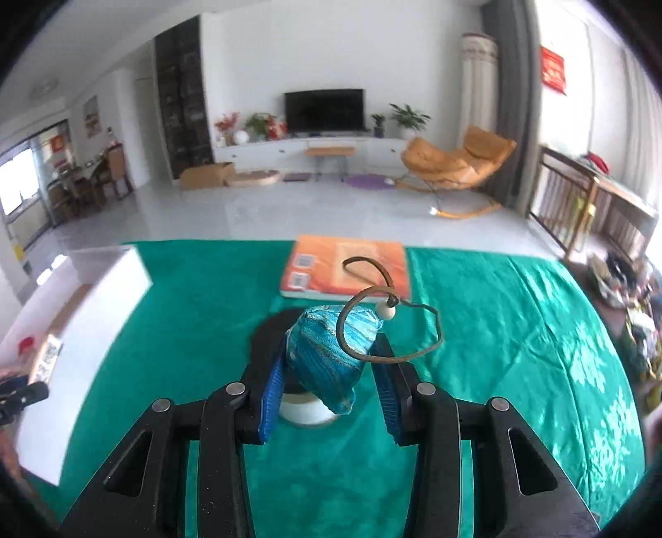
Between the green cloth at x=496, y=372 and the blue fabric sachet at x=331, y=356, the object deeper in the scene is the green cloth.
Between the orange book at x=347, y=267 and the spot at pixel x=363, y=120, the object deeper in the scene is the spot at pixel x=363, y=120.
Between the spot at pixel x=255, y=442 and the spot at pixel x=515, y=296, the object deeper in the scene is the spot at pixel x=515, y=296.
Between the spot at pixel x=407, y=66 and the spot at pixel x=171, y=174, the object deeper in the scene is the spot at pixel x=171, y=174.
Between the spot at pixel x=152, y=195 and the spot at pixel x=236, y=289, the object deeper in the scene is the spot at pixel x=152, y=195.
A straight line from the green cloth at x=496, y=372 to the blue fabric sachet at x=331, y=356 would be 0.314 meters long.
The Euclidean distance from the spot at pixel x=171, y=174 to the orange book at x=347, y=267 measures 3.641 meters.
